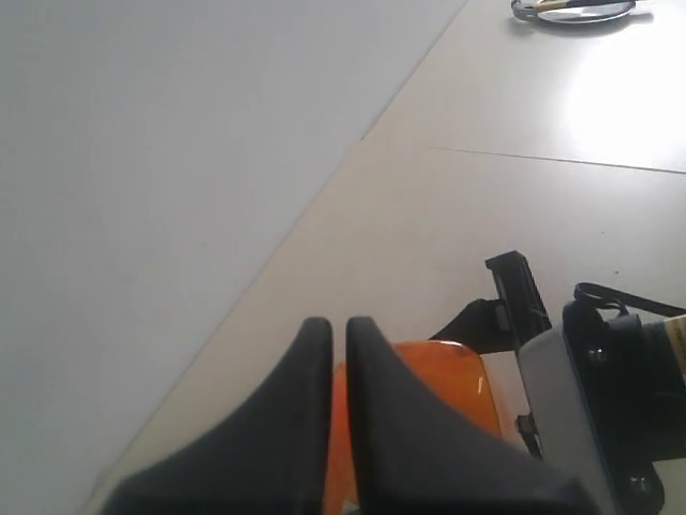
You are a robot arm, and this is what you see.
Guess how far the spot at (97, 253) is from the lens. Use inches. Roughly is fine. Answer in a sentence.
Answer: The image puts the spot at (97, 253) at a depth of 16 inches.
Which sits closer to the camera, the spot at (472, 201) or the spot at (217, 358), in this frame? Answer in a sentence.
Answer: Of the spot at (472, 201) and the spot at (217, 358), the shallower in depth is the spot at (217, 358).
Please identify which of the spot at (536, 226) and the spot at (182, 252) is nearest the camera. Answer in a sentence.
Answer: In the comparison between the spot at (536, 226) and the spot at (182, 252), the closer to the camera is the spot at (182, 252).
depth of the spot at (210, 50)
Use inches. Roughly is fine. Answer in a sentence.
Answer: Measured from the camera, the spot at (210, 50) is 19 inches away.
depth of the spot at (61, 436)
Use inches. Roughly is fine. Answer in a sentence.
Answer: The spot at (61, 436) has a depth from the camera of 16 inches.
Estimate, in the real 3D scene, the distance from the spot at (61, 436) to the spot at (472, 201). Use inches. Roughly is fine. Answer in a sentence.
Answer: The spot at (61, 436) and the spot at (472, 201) sit about 20 inches from each other.
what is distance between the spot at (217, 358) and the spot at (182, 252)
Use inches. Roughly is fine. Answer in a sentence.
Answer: Taking depth into account, the spot at (217, 358) and the spot at (182, 252) are 5 inches apart.
